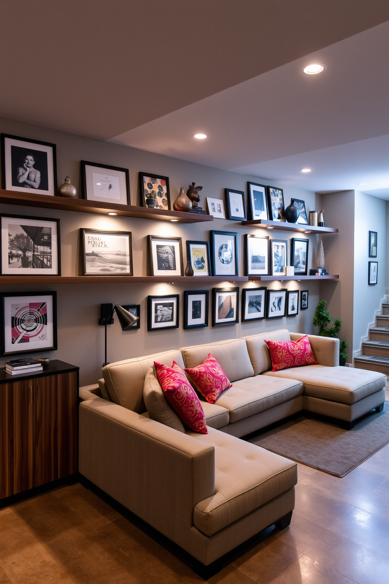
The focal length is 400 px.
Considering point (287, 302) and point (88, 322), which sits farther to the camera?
point (287, 302)

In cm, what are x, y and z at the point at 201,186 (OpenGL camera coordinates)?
(7, 114, -436)

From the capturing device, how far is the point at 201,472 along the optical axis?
2.07 m

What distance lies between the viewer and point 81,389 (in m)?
3.16

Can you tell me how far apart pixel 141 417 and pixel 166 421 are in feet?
0.63

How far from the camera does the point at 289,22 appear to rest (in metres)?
1.71

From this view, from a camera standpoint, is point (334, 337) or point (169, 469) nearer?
point (169, 469)

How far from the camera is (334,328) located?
600 cm

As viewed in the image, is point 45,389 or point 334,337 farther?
point 334,337

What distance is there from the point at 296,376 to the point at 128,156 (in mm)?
2833

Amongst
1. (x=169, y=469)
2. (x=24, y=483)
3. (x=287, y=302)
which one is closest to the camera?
(x=169, y=469)

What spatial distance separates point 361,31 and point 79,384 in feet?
9.83

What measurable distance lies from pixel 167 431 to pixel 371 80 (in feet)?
7.81

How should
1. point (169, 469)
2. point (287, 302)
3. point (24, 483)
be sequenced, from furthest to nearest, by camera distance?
1. point (287, 302)
2. point (24, 483)
3. point (169, 469)

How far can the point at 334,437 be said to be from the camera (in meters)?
3.84

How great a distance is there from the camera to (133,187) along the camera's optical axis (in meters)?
3.74

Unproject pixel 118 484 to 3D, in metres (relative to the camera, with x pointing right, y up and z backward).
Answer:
(-0.48, -1.22, -2.56)

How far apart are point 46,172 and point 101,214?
0.57 metres

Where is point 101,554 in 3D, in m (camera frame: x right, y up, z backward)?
(-0.51, -1.44, -2.21)

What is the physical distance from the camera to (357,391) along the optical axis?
4.00 m

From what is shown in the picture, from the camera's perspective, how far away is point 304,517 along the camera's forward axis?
2596 mm

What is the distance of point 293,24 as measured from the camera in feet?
5.64

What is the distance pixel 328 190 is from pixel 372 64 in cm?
412
